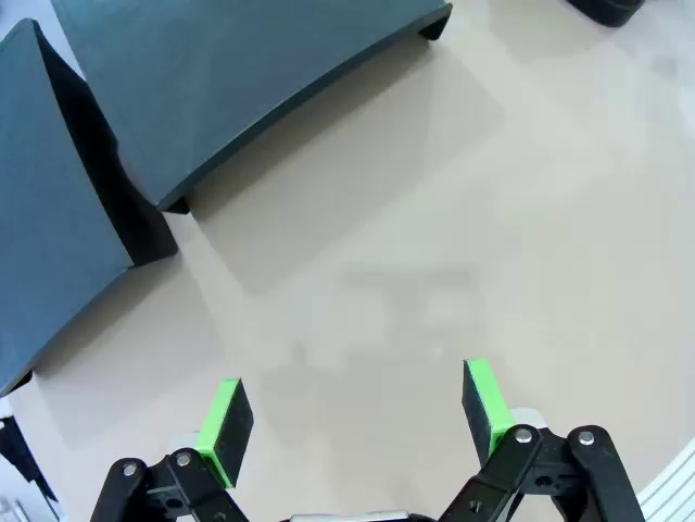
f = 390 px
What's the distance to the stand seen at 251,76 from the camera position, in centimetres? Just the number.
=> 20.0
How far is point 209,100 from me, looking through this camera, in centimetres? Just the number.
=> 20.2
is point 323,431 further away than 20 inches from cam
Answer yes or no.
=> No.
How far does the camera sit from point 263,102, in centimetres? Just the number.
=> 20.1
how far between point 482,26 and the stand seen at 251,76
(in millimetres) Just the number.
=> 183
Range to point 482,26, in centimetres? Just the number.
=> 25.4
